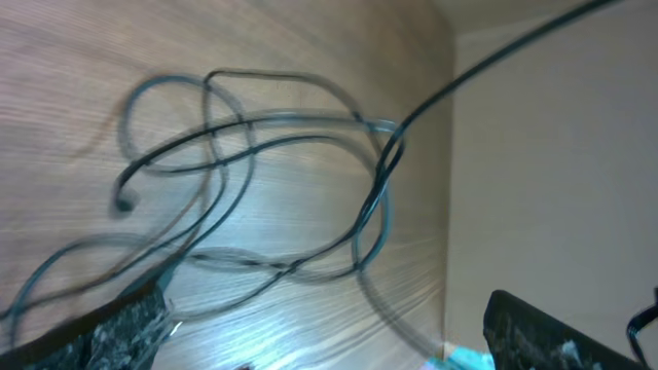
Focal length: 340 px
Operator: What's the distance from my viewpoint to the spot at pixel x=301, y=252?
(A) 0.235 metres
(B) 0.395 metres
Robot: B
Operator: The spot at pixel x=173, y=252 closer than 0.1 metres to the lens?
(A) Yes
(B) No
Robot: B
